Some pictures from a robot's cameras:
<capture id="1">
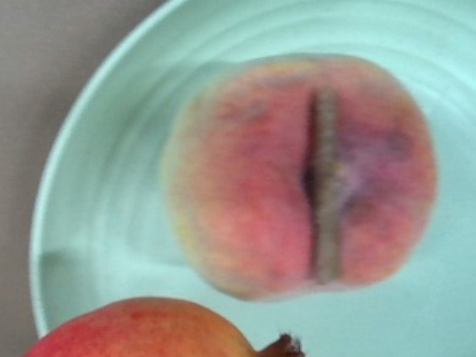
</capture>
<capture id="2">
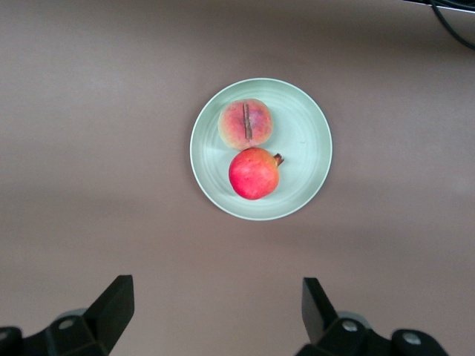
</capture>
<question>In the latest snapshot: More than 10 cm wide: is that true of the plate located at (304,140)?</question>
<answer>Yes</answer>
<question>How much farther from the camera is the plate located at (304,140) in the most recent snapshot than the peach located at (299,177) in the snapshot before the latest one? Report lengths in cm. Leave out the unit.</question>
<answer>32.9</answer>
